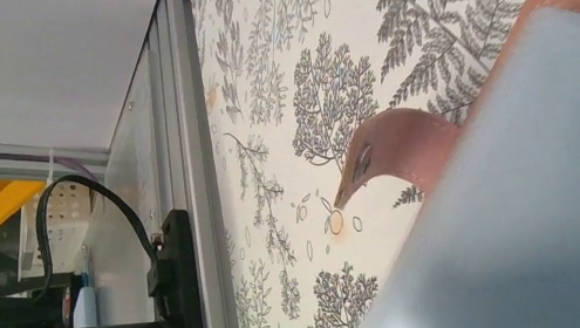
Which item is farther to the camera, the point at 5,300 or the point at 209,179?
the point at 209,179

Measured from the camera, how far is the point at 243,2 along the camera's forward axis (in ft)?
0.951

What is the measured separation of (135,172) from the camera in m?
0.483

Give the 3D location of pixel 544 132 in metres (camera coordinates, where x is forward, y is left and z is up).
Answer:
(0.101, -0.053, 0.007)

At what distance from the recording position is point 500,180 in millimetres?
110

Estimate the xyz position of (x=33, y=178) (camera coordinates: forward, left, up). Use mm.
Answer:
(612, 297, -18)

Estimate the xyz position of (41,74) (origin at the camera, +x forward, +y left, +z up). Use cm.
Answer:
(51.7, 24.2, 8.7)

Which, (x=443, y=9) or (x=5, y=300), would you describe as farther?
(x=5, y=300)

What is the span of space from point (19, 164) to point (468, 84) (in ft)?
1.919

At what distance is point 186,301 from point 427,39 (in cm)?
22.2

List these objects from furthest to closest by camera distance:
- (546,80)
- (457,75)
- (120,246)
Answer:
(120,246) → (457,75) → (546,80)

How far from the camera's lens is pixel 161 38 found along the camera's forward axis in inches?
17.61

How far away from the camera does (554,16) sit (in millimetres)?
101

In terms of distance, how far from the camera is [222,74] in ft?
1.023

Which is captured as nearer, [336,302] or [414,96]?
[414,96]

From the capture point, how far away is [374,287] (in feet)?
0.541

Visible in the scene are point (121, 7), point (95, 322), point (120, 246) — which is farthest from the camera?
point (95, 322)

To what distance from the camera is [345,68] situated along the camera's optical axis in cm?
19.1

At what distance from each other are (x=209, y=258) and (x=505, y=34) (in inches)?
8.80

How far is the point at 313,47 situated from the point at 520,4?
0.339 feet

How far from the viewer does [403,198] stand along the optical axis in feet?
0.508

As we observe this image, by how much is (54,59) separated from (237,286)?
34.5 centimetres

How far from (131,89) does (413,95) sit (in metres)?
0.437
